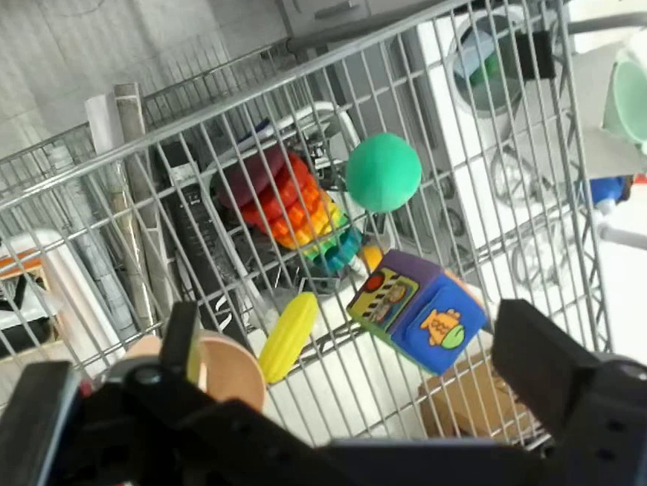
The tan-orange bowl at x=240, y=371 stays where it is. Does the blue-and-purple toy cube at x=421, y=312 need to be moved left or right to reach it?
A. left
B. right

A

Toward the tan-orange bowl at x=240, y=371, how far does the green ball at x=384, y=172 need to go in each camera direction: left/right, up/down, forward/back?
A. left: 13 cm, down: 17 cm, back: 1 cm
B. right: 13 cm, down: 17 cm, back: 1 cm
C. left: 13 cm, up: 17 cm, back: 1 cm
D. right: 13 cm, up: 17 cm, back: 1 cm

A

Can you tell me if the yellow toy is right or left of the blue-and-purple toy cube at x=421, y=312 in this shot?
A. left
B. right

A

